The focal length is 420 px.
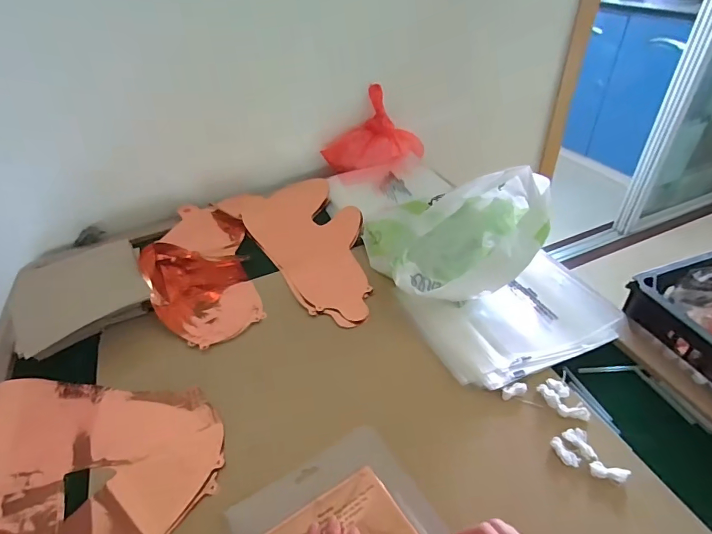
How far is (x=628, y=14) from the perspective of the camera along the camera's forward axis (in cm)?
205.0

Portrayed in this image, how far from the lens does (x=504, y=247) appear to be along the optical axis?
0.634 m

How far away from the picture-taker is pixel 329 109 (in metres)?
0.964

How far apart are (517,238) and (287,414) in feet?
1.694

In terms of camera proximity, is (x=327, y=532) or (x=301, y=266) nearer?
(x=327, y=532)

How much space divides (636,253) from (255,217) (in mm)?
1901

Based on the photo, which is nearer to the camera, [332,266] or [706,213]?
[332,266]

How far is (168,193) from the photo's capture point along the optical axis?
874 mm

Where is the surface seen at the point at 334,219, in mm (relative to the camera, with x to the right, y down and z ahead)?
(-48, -97, 864)

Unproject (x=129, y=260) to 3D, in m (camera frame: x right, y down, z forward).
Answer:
(-0.417, -0.012, 0.738)

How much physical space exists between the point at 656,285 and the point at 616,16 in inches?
80.63

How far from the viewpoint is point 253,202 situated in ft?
3.013

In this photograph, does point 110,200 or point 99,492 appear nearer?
point 99,492

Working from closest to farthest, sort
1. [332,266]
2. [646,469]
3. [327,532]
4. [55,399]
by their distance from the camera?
[327,532] → [646,469] → [55,399] → [332,266]

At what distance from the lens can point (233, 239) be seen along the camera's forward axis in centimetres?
88.5

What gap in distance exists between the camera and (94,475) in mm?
484

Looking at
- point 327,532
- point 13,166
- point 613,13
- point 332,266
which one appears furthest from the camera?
point 613,13

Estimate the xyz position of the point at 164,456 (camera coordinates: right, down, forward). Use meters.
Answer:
(-0.239, 0.235, 0.503)

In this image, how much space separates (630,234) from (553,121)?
98.9 cm

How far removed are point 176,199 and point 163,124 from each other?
155 mm

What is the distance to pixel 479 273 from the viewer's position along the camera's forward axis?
632 mm

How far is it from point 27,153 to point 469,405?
1241 millimetres

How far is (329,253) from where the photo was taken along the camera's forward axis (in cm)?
79.4
